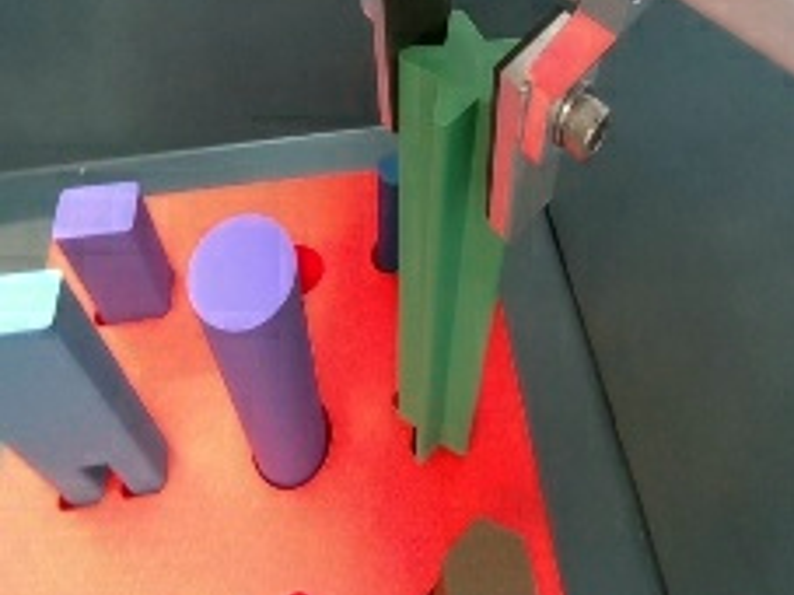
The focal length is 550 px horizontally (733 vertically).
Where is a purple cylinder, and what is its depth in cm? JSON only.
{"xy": [243, 281], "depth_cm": 16.4}
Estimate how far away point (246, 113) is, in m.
0.378
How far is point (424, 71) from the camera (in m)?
0.139
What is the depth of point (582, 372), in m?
0.330
